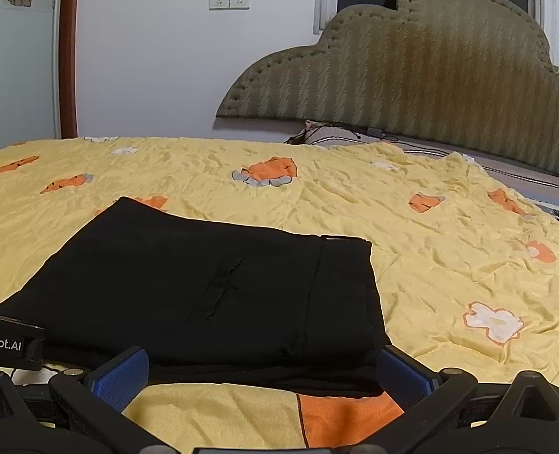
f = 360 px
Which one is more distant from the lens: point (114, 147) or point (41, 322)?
Point (114, 147)
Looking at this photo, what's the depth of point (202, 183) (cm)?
53.0 centimetres
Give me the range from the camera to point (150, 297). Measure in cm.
22.9 centimetres
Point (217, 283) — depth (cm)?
25.1 centimetres
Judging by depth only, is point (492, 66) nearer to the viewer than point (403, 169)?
No
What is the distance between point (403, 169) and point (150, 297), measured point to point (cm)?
65.0 centimetres
